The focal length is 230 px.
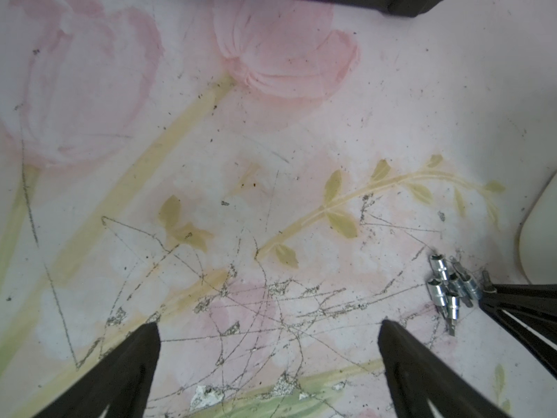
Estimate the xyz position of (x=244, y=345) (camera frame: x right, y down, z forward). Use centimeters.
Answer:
(-2.3, 8.4, 15.5)

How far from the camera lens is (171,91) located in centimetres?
14.3

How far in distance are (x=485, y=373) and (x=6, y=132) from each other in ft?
1.27

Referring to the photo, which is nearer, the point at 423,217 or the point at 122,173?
the point at 122,173

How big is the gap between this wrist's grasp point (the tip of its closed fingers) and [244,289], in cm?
6.3

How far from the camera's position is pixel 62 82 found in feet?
0.41

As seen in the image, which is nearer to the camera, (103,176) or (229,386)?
(103,176)

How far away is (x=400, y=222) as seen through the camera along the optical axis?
196mm

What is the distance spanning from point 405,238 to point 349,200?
59mm

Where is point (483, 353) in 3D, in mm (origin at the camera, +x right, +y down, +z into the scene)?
(183, 121, 221)

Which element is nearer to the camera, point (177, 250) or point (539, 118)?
point (177, 250)

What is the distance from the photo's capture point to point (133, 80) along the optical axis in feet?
0.45

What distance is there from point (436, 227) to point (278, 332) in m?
0.16

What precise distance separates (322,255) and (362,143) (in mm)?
87

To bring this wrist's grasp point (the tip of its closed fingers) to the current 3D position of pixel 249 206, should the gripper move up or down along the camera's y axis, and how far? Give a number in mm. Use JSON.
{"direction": "up", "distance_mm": 50}

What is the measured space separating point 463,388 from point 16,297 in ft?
0.64

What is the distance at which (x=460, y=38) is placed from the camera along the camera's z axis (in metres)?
0.22

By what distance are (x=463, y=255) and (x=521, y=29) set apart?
22.8 centimetres

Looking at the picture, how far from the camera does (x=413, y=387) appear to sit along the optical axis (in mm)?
81

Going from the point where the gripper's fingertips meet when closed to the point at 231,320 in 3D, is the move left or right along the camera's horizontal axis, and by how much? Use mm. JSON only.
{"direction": "left", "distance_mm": 27}

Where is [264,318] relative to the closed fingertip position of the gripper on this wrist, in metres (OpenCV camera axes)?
(-0.006, 0.021, 0.063)

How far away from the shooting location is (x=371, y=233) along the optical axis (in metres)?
0.19

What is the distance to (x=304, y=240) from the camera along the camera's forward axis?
0.555 ft

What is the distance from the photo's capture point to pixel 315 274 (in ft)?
0.56

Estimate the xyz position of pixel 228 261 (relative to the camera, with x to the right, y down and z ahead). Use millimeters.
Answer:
(-33, 32, 153)

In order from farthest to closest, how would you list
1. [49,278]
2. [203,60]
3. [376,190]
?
[376,190] > [203,60] > [49,278]

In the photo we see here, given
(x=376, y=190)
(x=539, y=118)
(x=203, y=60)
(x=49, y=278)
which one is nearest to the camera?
(x=49, y=278)
